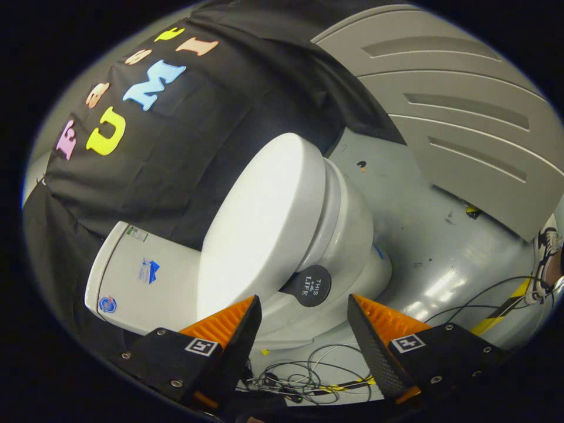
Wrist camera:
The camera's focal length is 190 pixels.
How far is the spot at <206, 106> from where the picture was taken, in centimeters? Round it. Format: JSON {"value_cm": 68}
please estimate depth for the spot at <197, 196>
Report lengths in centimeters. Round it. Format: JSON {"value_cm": 88}
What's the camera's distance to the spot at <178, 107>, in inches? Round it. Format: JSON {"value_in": 25}
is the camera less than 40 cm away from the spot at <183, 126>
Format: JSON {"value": false}
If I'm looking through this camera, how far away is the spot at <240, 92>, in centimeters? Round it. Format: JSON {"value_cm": 69}
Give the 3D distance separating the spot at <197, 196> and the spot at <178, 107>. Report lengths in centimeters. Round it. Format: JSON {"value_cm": 52}
